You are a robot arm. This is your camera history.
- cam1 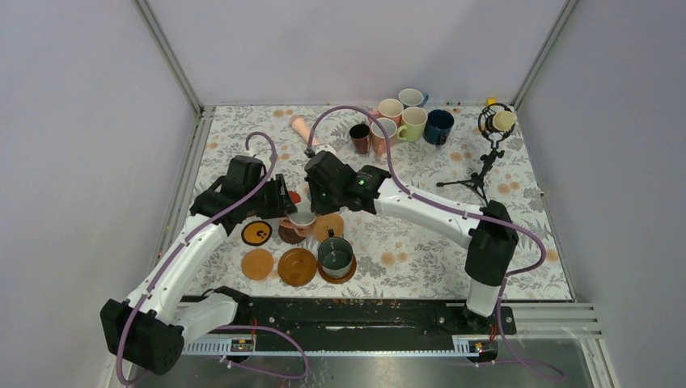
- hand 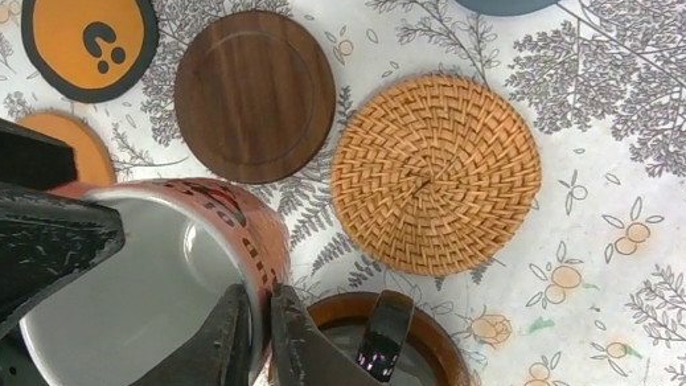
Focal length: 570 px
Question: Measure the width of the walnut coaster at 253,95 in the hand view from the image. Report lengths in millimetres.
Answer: Looks like 90 millimeters.

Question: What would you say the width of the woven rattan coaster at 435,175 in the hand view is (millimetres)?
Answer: Something like 97 millimeters.

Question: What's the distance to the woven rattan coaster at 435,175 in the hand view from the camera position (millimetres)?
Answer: The depth is 281 millimeters.

